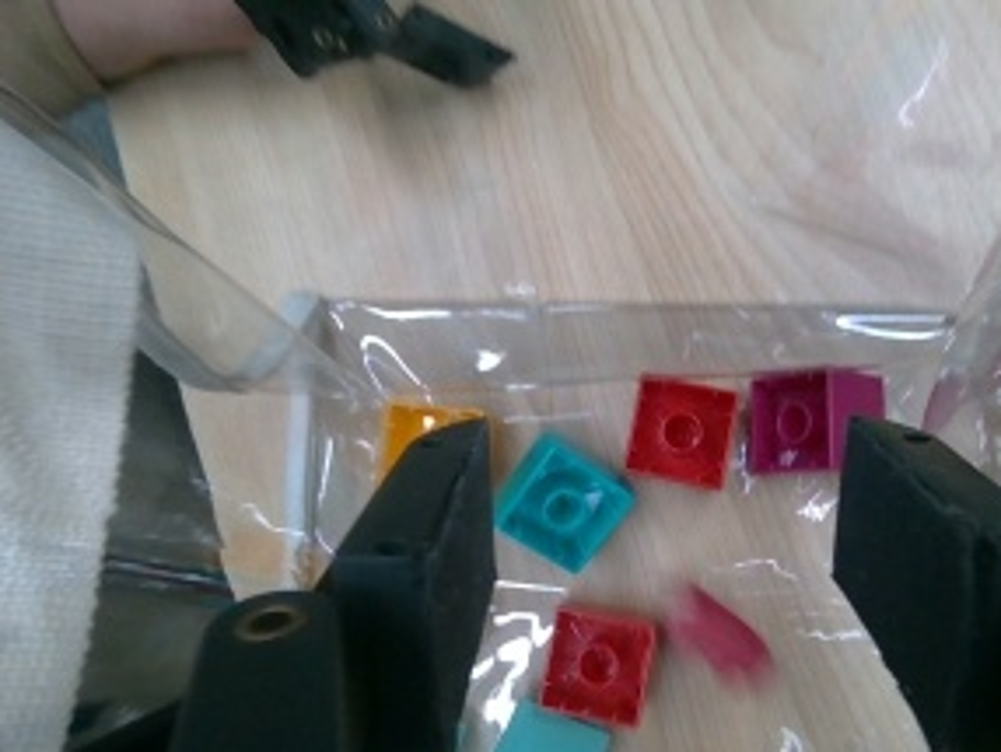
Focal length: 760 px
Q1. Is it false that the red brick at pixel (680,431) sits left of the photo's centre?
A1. yes

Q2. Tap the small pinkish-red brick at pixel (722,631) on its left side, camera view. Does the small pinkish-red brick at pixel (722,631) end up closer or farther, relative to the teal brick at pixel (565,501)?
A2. farther

